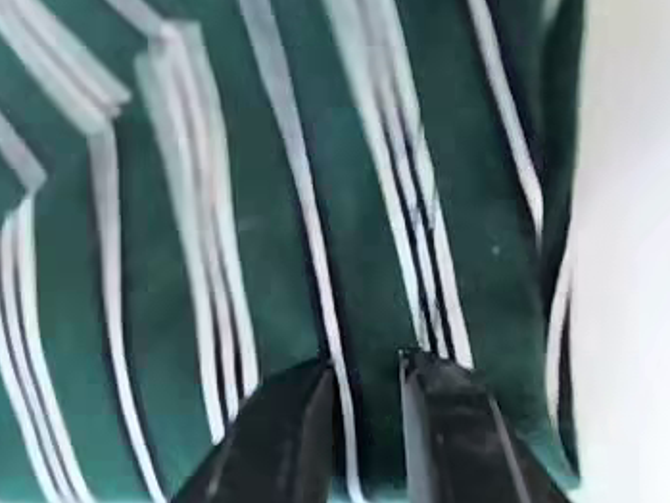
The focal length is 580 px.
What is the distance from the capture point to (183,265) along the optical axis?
114 mm

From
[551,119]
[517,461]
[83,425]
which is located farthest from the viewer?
[83,425]

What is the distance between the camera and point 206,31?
0.114 m

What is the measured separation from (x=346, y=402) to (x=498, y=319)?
0.029m

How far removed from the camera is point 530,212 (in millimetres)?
90

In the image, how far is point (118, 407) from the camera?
4.74 inches

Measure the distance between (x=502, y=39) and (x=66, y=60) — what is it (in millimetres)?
96

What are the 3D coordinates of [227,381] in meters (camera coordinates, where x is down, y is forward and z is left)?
(0.025, 0.110, 0.020)

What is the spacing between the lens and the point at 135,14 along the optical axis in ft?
0.412

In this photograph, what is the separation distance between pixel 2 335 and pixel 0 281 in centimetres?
1.2

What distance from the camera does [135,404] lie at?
0.389 feet

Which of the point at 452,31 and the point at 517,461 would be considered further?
the point at 452,31

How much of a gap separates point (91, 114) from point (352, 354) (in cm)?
7.6

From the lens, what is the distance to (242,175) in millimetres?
110

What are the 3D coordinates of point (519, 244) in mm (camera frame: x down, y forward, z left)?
(-1, 91, -29)

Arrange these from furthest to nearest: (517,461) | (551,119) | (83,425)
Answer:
(83,425) → (551,119) → (517,461)

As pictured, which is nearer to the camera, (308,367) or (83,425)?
(308,367)

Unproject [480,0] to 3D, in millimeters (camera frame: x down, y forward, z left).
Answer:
(-37, 89, -22)

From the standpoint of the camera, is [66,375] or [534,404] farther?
[66,375]

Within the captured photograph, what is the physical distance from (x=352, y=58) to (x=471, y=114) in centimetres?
2.2

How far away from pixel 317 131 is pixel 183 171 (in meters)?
0.030

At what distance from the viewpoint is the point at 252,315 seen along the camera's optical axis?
108 mm

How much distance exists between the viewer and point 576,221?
0.292 ft
